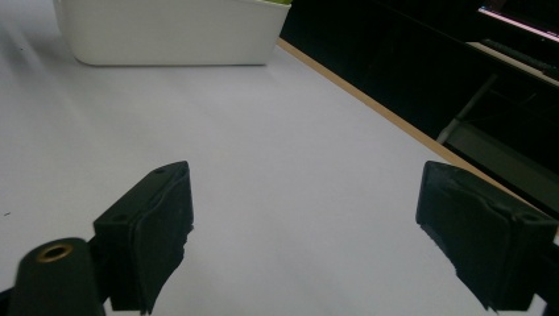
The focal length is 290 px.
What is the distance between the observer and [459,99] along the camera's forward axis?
154.2 cm

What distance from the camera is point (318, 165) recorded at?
300 mm

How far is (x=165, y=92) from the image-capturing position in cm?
31.1

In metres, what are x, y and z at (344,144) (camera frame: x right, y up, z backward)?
(0.080, 0.017, -0.350)

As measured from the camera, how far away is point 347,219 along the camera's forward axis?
0.252 metres

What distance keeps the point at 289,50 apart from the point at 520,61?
3.764 feet

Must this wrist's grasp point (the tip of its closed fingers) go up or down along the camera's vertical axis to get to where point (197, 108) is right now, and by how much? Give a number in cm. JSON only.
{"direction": "up", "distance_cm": 5.9}

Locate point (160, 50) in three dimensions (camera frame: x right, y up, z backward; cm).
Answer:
(-13.9, 12.6, -33.4)

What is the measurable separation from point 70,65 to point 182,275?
0.854 ft

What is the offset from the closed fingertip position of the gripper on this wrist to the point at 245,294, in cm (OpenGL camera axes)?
(-2.9, -7.7, -6.2)

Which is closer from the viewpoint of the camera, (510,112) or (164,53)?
(164,53)

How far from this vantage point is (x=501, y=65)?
3.066 feet

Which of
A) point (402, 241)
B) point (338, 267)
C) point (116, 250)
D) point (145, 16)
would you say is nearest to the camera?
point (116, 250)

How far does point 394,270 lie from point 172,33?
0.332 m

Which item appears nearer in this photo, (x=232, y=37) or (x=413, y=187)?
(x=413, y=187)

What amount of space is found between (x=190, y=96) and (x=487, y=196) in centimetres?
30.2

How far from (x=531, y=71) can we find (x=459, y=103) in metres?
0.511

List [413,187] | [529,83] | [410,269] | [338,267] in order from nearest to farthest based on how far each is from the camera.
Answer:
[338,267] → [410,269] → [413,187] → [529,83]

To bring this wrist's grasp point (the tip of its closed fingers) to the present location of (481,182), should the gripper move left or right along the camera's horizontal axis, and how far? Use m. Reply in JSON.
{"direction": "right", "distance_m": 0.047}

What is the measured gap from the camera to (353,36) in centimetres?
150.8

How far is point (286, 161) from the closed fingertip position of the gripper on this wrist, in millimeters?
175

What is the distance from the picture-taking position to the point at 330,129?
36.8 centimetres

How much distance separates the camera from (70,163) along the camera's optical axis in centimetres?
20.3

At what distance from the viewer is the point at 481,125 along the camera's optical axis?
1576 mm

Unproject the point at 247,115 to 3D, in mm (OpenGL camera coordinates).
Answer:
(-36, 49, -329)

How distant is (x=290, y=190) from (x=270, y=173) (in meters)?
0.025

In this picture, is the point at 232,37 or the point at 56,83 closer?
the point at 56,83
